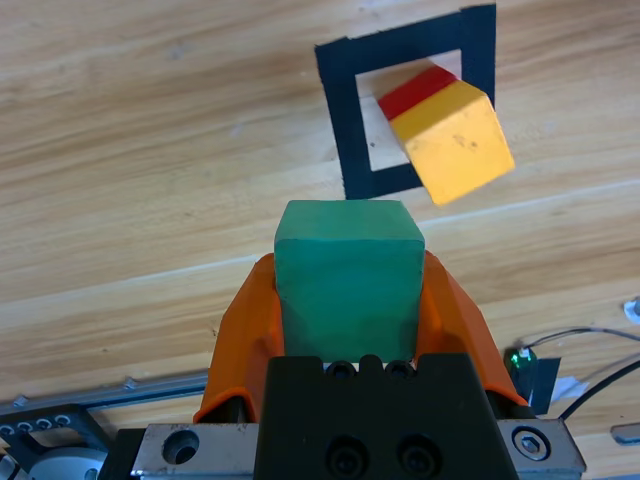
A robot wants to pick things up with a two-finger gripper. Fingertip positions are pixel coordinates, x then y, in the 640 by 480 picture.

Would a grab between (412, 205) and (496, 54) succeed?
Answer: Yes

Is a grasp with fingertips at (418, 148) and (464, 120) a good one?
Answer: No

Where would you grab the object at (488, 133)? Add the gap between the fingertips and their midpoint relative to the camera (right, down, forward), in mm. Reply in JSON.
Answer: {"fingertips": [[387, 166], [499, 101]], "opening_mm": 63, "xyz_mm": [63, -56, 203]}

